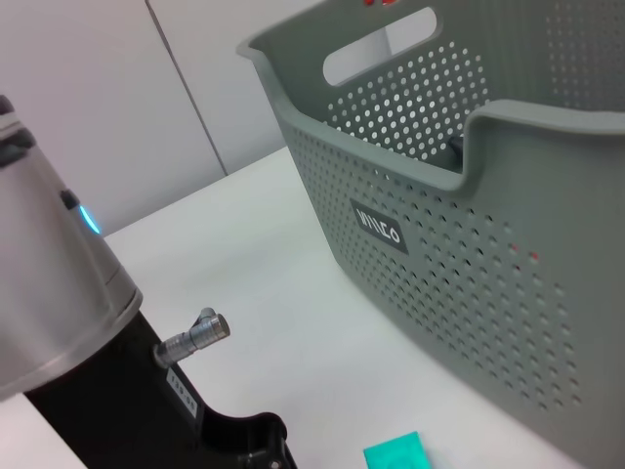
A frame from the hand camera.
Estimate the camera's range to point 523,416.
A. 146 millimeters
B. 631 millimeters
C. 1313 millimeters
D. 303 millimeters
D

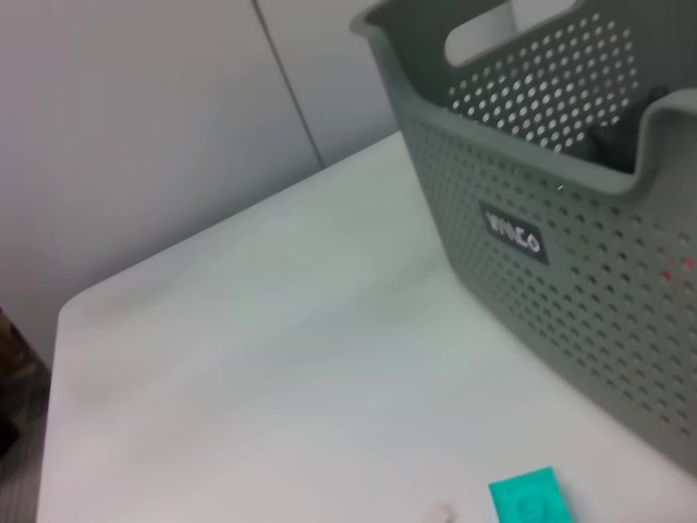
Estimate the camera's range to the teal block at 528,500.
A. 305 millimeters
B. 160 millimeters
A

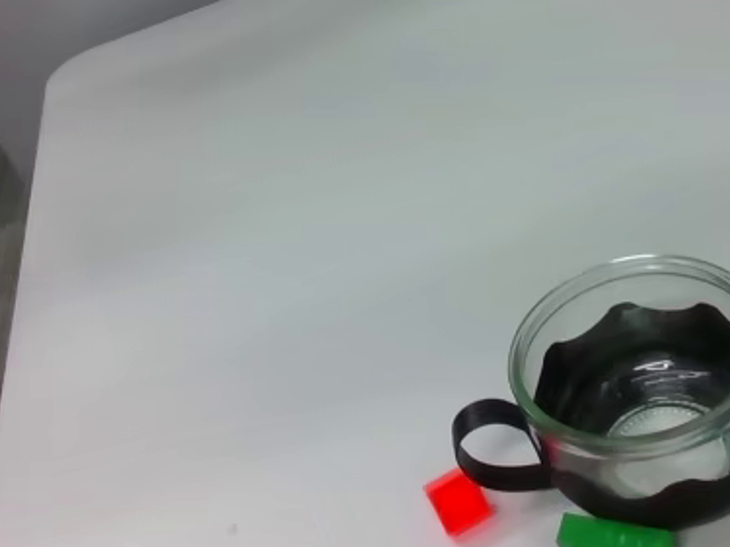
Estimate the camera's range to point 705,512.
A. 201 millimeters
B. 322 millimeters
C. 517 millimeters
B

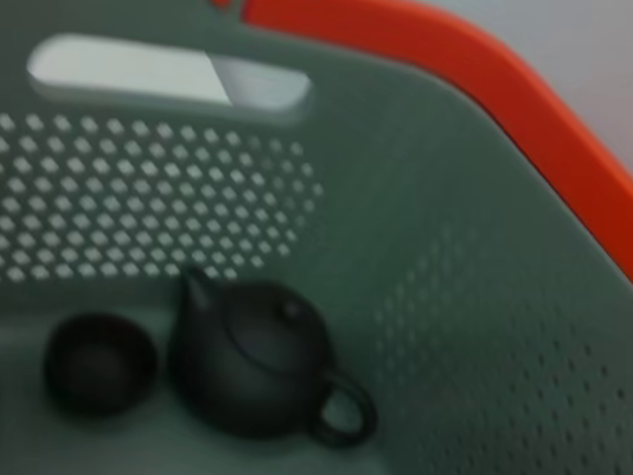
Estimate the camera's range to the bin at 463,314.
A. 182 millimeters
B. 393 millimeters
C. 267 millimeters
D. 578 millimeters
B

